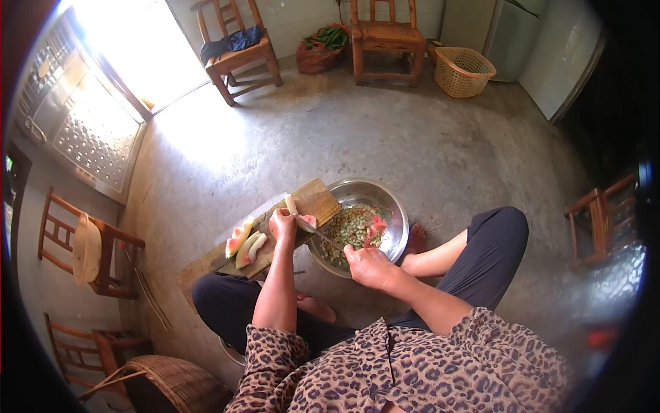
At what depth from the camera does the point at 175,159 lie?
1069 mm

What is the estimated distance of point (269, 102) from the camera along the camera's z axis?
112.5 centimetres

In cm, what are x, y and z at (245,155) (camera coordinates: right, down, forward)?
(-41.7, -19.6, 99.4)

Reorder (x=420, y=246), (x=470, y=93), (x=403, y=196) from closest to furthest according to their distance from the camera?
(x=420, y=246) < (x=403, y=196) < (x=470, y=93)

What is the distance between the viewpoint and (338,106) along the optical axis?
1.049m

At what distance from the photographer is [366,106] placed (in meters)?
1.039

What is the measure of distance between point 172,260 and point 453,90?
1792 millimetres

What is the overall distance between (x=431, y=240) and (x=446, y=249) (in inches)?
11.69

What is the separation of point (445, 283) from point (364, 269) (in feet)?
0.648

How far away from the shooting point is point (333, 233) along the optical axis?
78.7cm

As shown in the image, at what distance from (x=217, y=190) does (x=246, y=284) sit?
2.277 feet

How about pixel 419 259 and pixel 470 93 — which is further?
pixel 470 93

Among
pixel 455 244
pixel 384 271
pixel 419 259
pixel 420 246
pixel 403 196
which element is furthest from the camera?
pixel 403 196

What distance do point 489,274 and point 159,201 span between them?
1.469 metres

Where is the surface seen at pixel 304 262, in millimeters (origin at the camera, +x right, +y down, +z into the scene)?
(-90, 255, 765)

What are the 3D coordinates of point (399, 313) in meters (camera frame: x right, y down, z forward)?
(0.260, 0.435, 0.652)

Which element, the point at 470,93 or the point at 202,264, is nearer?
the point at 202,264

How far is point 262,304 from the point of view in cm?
34.9

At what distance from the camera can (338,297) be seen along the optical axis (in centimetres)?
72.8

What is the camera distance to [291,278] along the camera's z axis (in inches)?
16.51

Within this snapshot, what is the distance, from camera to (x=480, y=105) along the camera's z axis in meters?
1.004

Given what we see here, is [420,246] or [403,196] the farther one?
[403,196]

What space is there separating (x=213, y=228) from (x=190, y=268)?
0.307 meters
